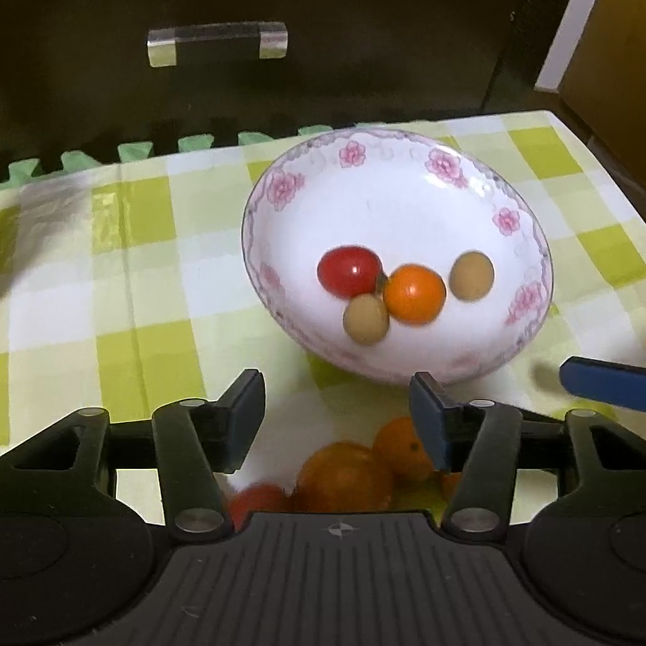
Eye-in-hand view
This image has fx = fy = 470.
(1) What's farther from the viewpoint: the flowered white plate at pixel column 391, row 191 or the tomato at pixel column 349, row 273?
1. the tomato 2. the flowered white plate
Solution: 2
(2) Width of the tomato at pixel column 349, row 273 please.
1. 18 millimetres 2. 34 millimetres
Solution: 2
